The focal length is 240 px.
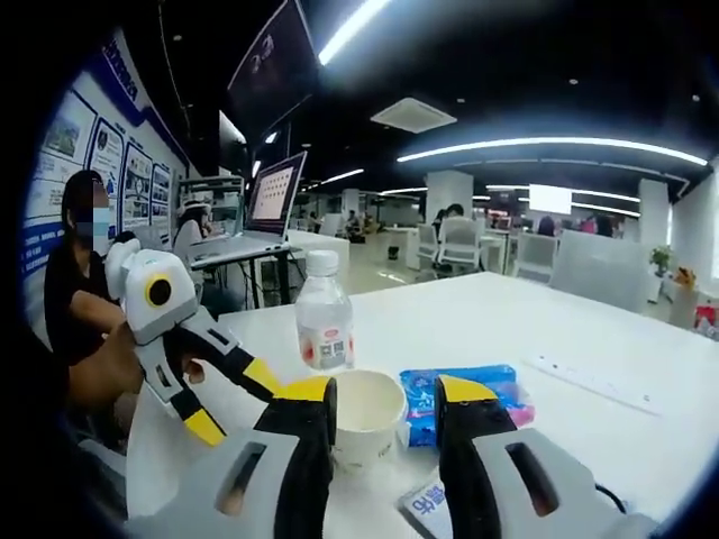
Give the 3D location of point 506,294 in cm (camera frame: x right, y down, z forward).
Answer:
(39.1, 6.8, 68.4)

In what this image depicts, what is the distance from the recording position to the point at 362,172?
198.85 inches

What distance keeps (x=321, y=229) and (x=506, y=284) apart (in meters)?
2.369

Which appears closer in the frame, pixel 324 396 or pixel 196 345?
pixel 324 396

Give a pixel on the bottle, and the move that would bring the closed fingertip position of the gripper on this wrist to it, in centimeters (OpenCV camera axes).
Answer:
[324, 312], offset (-6.5, -1.9, 8.8)

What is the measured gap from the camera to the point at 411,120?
9.366 feet

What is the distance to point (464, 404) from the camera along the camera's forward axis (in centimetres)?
7.4

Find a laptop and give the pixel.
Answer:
(267, 208)

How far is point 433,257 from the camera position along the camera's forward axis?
3177 mm

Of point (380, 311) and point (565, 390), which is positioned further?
point (380, 311)

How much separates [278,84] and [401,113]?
2764 mm

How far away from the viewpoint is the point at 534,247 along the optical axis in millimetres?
2027

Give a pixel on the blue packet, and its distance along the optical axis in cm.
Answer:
(421, 402), 19.8 cm

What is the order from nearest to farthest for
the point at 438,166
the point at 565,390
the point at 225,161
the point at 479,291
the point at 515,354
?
1. the point at 565,390
2. the point at 515,354
3. the point at 479,291
4. the point at 225,161
5. the point at 438,166

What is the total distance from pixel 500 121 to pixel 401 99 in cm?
147.4

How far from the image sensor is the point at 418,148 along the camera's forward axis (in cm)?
430.5

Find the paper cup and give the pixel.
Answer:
(367,414)

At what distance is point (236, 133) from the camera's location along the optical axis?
1.071 metres

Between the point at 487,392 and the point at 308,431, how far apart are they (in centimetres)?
6.9

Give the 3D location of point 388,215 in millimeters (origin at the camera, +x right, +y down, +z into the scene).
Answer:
(129, -1287, 5184)

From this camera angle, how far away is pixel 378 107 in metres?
2.788
